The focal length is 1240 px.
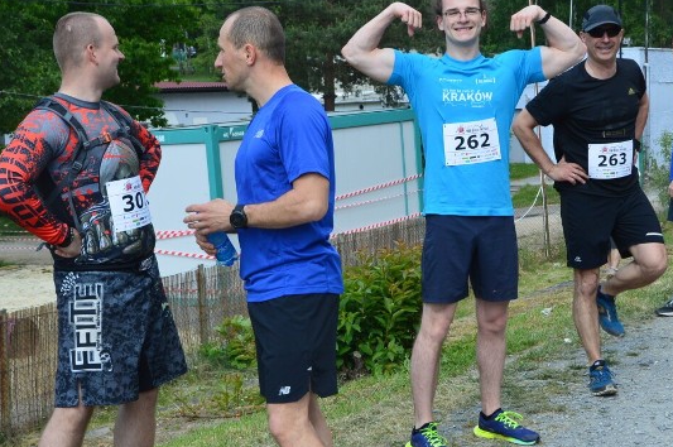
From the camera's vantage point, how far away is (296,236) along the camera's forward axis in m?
4.31

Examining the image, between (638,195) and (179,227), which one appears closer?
(638,195)

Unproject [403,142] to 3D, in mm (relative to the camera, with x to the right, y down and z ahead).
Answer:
(1524, -1853, 28204)

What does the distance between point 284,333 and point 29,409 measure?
29.0ft

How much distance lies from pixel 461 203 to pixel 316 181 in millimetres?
1799

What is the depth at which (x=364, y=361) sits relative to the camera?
36.8 feet

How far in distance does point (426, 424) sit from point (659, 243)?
6.59 ft

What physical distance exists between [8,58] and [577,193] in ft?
103

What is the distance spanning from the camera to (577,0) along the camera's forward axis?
222 ft

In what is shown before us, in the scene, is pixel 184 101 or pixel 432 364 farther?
pixel 184 101

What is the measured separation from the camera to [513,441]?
19.8 feet

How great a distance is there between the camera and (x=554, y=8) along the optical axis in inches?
2671

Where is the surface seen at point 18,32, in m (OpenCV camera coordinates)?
(-9.31, -5.60, 37.20)

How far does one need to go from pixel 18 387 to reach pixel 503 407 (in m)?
7.00

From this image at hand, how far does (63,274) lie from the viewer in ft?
15.5

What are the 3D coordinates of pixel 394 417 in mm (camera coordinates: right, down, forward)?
(319, 1068, 6791)

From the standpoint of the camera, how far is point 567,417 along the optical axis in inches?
255

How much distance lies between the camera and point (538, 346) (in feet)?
27.7

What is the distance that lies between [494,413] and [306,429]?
2084 mm

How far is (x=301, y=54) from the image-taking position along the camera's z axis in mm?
44597

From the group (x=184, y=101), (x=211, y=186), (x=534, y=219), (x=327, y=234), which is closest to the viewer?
(x=327, y=234)

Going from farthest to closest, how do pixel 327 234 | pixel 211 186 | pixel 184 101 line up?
pixel 184 101
pixel 211 186
pixel 327 234

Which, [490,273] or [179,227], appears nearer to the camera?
[490,273]
